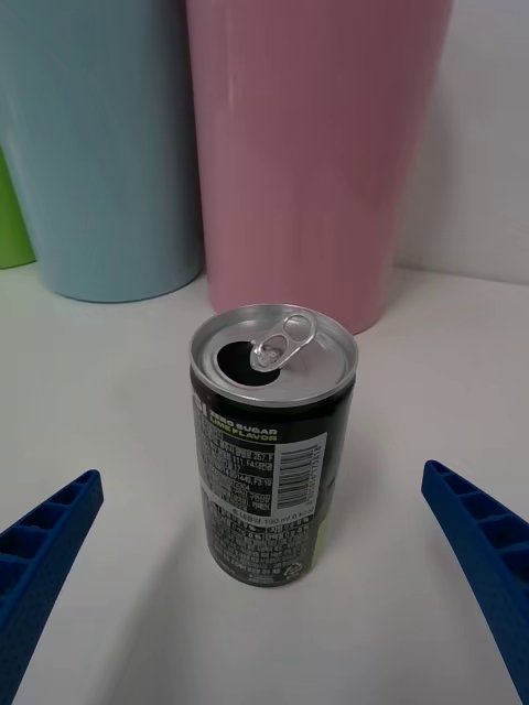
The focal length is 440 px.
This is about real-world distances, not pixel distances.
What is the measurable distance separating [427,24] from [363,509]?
24.4cm

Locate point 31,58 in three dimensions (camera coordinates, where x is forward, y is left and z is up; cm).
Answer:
(25.4, 13.5, 17.6)

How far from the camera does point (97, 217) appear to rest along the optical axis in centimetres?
31.6

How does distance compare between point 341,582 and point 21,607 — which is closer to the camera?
point 21,607

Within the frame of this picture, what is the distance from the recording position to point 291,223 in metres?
0.267

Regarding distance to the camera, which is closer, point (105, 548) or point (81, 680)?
point (81, 680)

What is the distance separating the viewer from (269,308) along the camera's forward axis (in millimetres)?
150

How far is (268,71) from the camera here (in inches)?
8.74

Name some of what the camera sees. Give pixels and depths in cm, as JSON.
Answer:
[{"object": "can", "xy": [270, 463], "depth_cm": 12.8}, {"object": "pink bin", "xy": [314, 144], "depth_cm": 23.9}, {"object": "light blue bin", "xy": [105, 144], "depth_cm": 28.8}]

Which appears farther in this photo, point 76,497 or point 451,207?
point 451,207

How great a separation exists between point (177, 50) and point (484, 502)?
313 mm

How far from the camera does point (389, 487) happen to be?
215 mm

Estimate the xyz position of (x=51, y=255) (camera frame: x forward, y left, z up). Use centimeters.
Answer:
(34.3, 16.6, 8.0)

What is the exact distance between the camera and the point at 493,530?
110 mm

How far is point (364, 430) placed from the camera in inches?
9.73

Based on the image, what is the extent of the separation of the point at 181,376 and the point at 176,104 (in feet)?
0.620

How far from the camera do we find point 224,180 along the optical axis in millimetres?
270

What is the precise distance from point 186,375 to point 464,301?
24.7 centimetres
